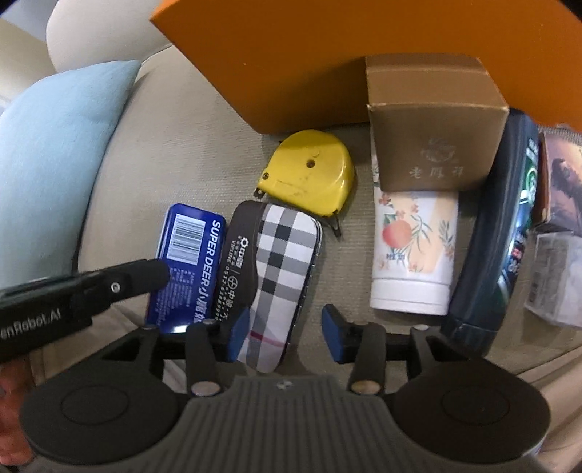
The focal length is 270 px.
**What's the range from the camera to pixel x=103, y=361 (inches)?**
approx. 2.3 inches

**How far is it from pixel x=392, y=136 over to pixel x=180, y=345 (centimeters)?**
approx. 11.2 centimeters

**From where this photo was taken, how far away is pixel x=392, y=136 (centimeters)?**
approx. 9.8 centimeters

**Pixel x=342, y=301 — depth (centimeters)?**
approx. 15.1 centimeters

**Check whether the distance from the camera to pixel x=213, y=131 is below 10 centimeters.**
no

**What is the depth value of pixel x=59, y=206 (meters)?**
approx. 0.266 meters

